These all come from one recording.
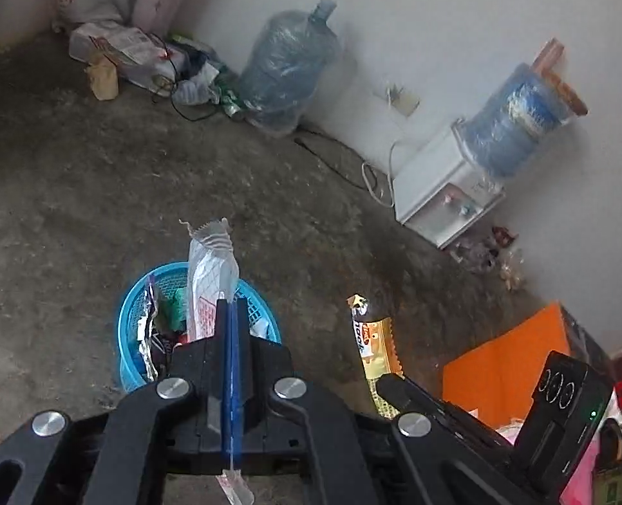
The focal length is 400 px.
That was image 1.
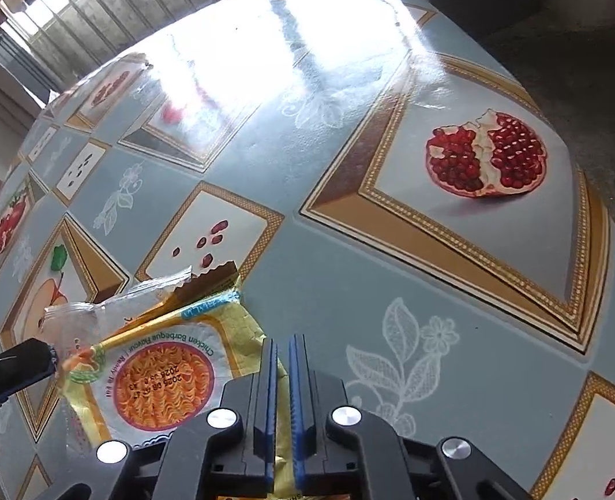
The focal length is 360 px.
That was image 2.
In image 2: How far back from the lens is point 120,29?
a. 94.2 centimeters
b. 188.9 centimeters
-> b
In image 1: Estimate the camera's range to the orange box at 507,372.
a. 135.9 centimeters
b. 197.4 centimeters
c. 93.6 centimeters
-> c
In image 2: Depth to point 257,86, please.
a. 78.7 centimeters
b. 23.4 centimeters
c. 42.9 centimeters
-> b
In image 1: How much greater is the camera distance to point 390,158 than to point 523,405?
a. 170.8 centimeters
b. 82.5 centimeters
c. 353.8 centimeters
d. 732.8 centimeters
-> b
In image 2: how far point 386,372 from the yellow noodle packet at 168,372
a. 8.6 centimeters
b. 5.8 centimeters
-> a
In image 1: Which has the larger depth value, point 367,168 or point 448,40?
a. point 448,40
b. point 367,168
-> b
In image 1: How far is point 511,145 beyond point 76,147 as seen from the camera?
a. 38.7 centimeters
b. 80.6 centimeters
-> a
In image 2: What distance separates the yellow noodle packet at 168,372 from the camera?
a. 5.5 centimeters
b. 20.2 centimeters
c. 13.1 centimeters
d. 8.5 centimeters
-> c
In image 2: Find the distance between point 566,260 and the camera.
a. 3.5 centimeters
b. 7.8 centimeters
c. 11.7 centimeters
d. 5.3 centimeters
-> c
